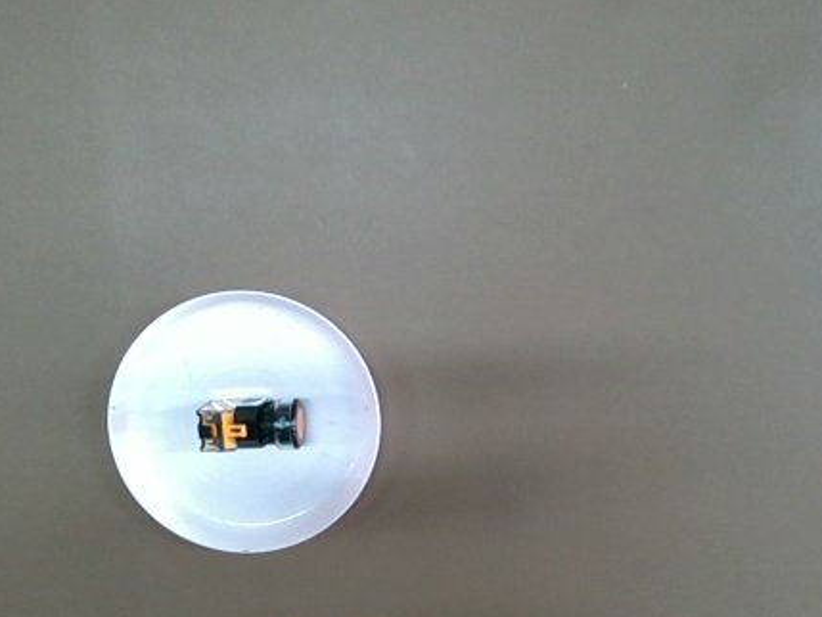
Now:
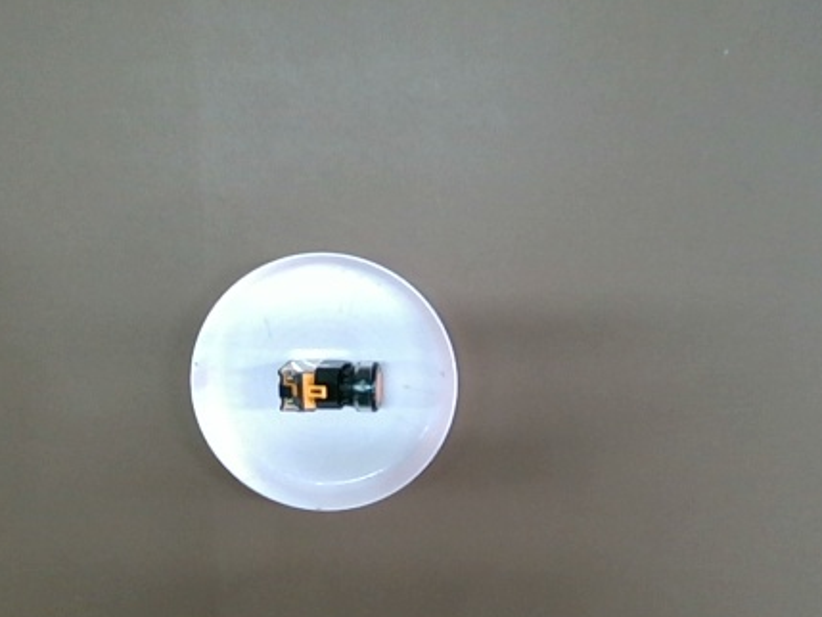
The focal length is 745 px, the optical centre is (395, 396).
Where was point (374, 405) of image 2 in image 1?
[296, 442]
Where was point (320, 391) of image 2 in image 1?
[240, 430]
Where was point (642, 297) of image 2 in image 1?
[561, 325]
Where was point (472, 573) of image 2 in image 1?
[407, 611]
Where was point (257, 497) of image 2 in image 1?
[181, 541]
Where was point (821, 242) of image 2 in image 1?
[730, 265]
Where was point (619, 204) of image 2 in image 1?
[532, 233]
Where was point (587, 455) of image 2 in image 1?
[516, 484]
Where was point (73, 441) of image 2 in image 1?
out of view
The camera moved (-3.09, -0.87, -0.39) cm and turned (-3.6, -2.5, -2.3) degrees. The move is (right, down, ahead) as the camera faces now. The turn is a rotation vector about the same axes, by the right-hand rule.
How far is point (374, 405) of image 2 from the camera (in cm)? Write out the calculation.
Same point in image 1: (296, 442)
Lens distortion: small
Corrected for the turn = (296, 442) rotated by (3.6, 2.5, 2.3) degrees = (328, 392)
Disparity in x = 328 - 374 = -46 px
Pixels from centre = 328 - 395 = -67 px
Depth = (focal length * move right - pixels from centre * move ahead) / disparity = (745 * (-3.09) - (-67) * (-0.39)) / (-46) = (-2302.05 - 26.13) / (-46) = -2328.18 / (-46) = 50.6 cm
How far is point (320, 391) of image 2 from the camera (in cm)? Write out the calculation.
Same point in image 1: (240, 430)
Lens distortion: small
Corrected for the turn = (240, 430) rotated by (3.6, 2.5, 2.3) degrees = (273, 378)
Disparity in x = 273 - 320 = -47 px
Pixels from centre = 273 - 395 = -122 px
Depth = (focal length * move right - pixels from centre * move ahead) / disparity = (745 * (-3.09) - (-122) * (-0.39)) / (-47) = (-2302.05 - 47.58) / (-47) = -2349.63 / (-47) = 50.0 cm
